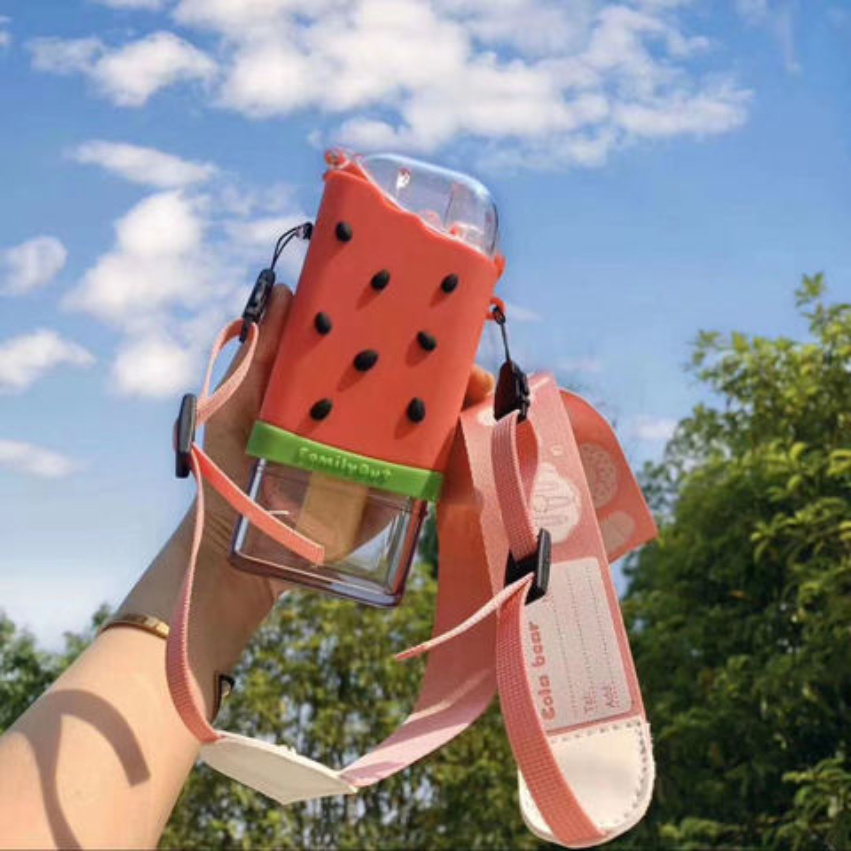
Prompt: Before I pick it up, is the watermelon-shaped bottle located at 371,371 wider than 1.5 in? Answer yes or no.
Response: yes

Prompt: Give me the width of the black plastic clip located at 509,380, please.
Response: 0.5 in

Prompt: How long is the strap buckle located at 185,435, as best you can tell?
Response: 1.3 in

Prompt: wondering how long the watermelon-shaped bottle located at 371,371 is
Response: 7.3 in

